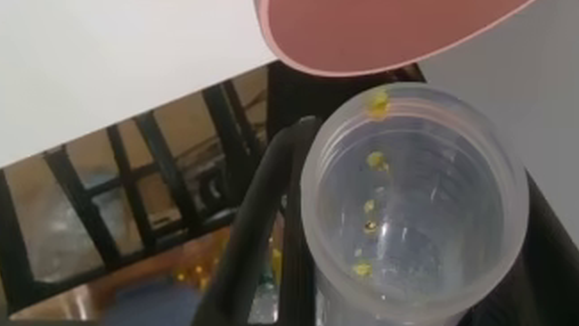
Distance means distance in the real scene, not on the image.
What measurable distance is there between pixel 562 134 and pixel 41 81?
0.34 meters

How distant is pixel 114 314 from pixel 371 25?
730 millimetres

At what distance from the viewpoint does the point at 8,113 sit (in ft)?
1.05

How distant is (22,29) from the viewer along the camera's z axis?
26.3 centimetres

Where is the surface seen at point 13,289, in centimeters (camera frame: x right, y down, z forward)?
(-37.2, 17.2, 81.4)

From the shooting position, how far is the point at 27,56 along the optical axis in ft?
0.93

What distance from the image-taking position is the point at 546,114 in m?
0.41

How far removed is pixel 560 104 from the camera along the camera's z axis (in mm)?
404

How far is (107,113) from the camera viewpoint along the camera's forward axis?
361 mm

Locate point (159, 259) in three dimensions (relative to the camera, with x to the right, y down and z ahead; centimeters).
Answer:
(-18.6, 14.0, 85.7)

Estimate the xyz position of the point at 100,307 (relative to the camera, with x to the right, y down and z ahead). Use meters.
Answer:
(-0.282, 0.218, 0.895)

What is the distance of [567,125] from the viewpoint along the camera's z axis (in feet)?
1.32

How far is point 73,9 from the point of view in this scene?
0.26m

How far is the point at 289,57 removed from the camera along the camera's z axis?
8.44 inches
